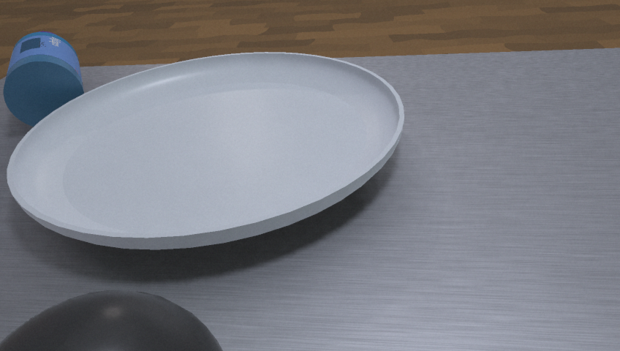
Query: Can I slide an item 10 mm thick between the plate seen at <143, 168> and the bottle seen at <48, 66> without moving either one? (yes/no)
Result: No
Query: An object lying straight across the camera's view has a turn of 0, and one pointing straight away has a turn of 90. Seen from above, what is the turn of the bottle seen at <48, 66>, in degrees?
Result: 64°
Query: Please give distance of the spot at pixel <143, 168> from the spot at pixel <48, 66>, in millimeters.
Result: 106 mm
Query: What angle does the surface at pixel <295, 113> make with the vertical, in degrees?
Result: 90°
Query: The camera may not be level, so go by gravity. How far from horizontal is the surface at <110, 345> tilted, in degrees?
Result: 23°
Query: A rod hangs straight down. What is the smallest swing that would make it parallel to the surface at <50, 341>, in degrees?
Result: 84°
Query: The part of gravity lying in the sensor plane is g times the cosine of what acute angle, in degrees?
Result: 33°
